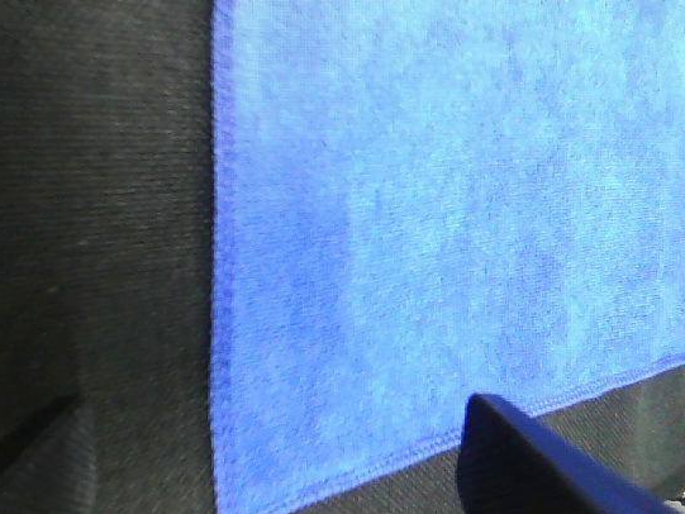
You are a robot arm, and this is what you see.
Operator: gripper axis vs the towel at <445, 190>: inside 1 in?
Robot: No
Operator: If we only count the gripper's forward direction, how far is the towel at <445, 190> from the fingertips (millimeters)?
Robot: 75
